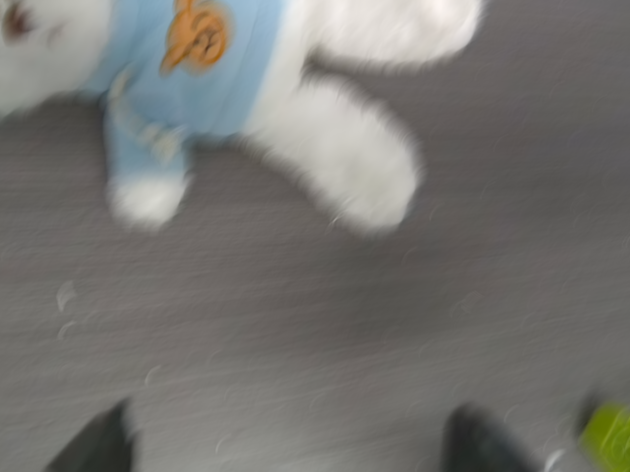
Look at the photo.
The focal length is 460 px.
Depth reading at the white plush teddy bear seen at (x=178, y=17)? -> 21.9 cm
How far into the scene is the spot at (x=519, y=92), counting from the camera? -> 42.9 cm
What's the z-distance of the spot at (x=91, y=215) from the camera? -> 27.2 cm
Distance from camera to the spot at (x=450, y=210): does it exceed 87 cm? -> No
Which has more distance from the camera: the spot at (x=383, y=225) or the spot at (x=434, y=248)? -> The spot at (x=434, y=248)
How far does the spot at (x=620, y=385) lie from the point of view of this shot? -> 42.0 cm
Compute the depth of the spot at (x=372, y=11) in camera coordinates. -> 25.3 cm
